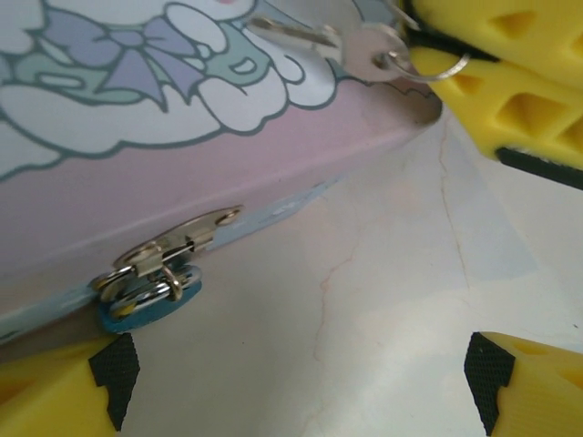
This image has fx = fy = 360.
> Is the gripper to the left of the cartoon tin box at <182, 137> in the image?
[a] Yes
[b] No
[b] No
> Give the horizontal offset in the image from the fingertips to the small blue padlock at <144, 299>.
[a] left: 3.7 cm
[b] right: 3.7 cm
[a] left: 3.7 cm
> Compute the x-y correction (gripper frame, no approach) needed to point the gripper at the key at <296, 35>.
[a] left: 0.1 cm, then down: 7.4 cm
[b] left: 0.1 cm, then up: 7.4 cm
[b] left: 0.1 cm, then up: 7.4 cm
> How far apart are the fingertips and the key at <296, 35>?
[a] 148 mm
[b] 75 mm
[b] 75 mm
